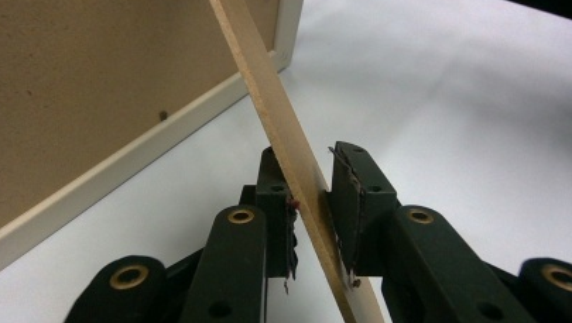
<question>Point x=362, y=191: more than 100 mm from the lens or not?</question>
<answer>no</answer>
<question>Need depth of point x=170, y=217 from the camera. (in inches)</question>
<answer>approximately 7.1 in</answer>
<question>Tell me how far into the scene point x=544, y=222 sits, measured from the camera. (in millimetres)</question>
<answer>approximately 193 mm</answer>
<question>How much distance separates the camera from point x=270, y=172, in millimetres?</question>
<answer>approximately 86 mm</answer>
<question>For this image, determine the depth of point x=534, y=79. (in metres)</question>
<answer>approximately 0.283 m</answer>
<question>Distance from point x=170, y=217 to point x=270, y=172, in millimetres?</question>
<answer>approximately 117 mm</answer>
